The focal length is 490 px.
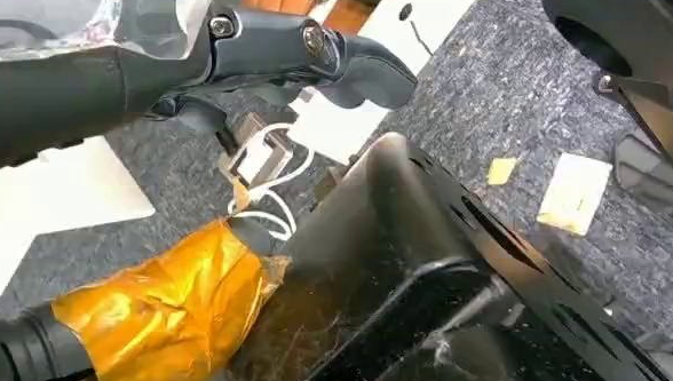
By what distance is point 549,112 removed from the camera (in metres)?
0.559

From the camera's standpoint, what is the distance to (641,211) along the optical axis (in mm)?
509

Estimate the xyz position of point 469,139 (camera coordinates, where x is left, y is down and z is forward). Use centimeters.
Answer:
(-15.3, -5.9, 59.3)

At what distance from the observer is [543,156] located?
0.556 m

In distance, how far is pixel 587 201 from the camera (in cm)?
53.1

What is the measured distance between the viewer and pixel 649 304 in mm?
497

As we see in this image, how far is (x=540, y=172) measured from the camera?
1.821ft

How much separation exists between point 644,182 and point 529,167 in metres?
0.106

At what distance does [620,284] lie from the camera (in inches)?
20.05

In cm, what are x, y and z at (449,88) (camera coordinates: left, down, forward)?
(-13.3, -12.1, 61.3)

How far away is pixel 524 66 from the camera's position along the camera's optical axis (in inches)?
22.75

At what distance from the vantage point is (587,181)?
0.534 m

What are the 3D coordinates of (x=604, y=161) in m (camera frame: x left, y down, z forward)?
(-0.271, -0.028, 0.529)

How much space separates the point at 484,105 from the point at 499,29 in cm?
9.1
